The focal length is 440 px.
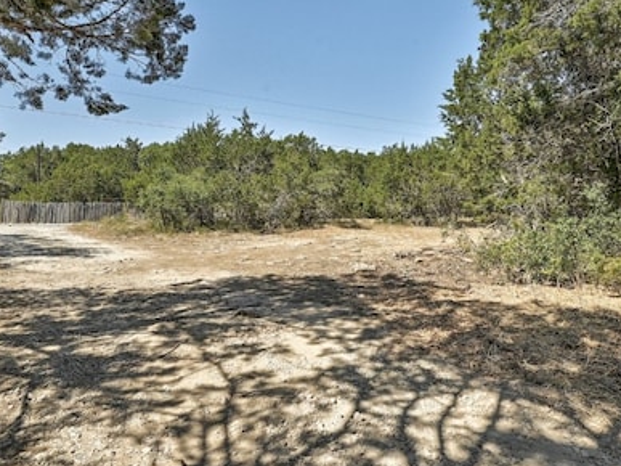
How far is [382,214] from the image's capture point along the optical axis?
676 inches

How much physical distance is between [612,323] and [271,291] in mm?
3361

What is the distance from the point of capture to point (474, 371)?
2919 mm

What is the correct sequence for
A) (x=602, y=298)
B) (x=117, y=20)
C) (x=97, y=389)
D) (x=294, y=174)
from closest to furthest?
(x=97, y=389) → (x=117, y=20) → (x=602, y=298) → (x=294, y=174)

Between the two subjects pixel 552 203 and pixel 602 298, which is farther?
pixel 552 203

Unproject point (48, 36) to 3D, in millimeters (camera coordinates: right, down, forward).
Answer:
(-2181, -1644, 3562)

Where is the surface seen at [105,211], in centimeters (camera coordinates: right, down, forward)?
(-1189, -134, 2550)

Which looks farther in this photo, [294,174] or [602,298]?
[294,174]

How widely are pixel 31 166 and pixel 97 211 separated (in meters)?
23.4

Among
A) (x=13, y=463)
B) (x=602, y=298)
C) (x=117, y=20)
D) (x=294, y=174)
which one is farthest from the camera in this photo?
(x=294, y=174)

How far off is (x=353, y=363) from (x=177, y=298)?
109 inches

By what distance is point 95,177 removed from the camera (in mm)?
30739

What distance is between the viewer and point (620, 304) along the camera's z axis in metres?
4.29

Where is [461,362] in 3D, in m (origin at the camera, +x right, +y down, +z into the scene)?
(1.01, 0.85, 3.07)

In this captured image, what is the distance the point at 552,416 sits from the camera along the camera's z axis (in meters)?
2.37

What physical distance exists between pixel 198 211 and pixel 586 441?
13.7 metres

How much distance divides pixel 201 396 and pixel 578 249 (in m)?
4.38

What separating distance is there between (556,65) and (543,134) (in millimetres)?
868

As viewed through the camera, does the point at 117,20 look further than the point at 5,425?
Yes

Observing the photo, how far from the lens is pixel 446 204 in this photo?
15588mm

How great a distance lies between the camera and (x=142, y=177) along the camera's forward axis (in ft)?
56.6

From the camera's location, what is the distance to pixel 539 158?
5766 millimetres

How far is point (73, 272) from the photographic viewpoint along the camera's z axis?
7.05 meters
